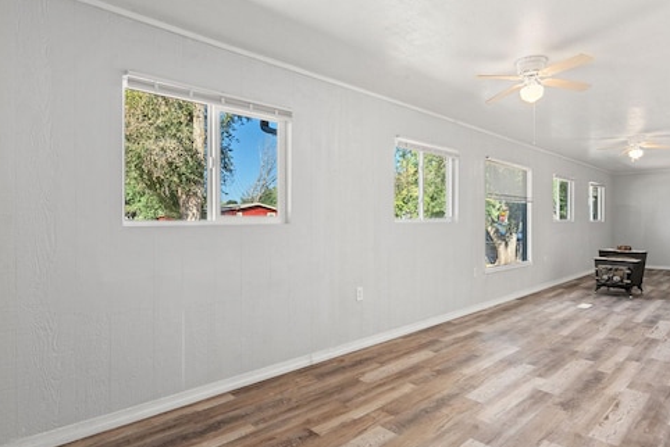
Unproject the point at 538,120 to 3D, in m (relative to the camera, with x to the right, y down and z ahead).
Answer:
(2.57, -1.31, 5.00)

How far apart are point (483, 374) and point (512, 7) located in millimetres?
2637

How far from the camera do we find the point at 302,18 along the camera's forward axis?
260cm

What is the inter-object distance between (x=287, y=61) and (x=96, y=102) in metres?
1.40

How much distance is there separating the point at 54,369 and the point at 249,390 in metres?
1.19

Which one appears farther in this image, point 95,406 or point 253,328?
point 253,328

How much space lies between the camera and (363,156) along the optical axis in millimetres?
4016

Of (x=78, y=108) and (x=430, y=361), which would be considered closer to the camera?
(x=78, y=108)

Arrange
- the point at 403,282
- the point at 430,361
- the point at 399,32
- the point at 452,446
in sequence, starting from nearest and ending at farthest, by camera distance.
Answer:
the point at 452,446 < the point at 399,32 < the point at 430,361 < the point at 403,282

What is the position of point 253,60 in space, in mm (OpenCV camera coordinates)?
(-606, -1246, 3223)

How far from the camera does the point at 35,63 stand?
2.37 m

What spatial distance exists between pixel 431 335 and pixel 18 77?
3894 mm

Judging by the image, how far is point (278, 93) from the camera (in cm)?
337

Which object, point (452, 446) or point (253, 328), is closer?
point (452, 446)

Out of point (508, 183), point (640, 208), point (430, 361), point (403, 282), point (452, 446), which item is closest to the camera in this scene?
point (452, 446)

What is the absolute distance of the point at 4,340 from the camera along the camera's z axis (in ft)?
7.48

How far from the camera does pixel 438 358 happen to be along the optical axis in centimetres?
362

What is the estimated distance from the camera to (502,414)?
101 inches

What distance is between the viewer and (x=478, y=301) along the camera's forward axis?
18.0ft

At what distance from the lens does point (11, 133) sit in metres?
2.30

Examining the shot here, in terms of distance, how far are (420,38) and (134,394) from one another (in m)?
2.96

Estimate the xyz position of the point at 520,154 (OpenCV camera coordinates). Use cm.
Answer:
(300, -111, 641)

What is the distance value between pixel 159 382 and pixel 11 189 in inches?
54.8
